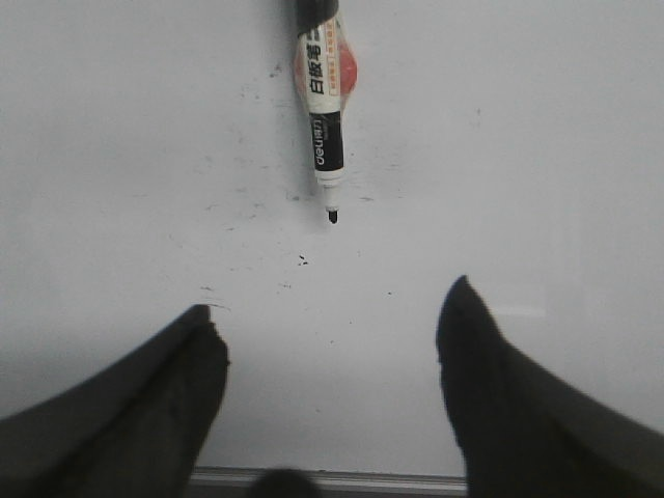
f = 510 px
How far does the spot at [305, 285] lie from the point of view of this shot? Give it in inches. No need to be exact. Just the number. 12
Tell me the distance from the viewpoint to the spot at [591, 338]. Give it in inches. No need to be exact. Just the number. 12
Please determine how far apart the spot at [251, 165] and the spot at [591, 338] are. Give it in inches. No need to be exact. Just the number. 9
